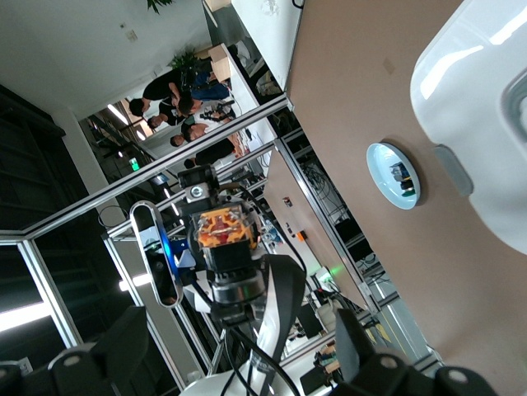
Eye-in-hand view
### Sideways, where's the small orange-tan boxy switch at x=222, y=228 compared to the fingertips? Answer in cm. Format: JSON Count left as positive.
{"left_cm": 2.1}

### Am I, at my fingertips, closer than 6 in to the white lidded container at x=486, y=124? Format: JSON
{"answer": false}

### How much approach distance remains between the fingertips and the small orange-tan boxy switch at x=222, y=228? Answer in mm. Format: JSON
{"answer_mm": 83}

